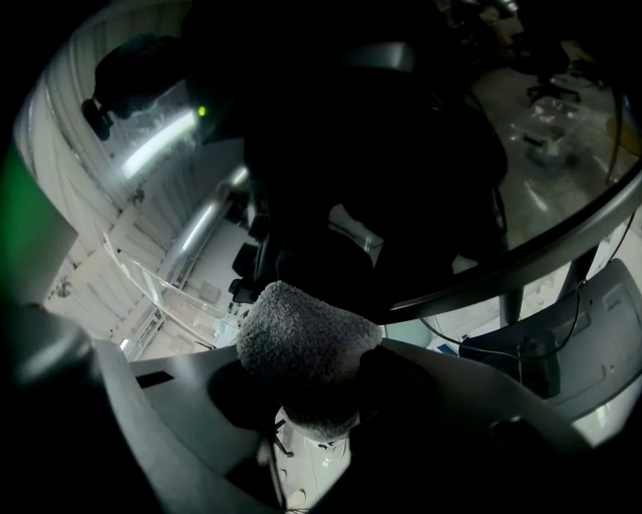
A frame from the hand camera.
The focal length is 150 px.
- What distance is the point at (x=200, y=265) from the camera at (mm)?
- 3880 mm.
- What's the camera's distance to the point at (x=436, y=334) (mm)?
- 371 mm.
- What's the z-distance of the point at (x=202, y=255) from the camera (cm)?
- 397 cm.
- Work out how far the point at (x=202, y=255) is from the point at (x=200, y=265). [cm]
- 32 cm.
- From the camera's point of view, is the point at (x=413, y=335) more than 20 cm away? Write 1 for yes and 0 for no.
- 1
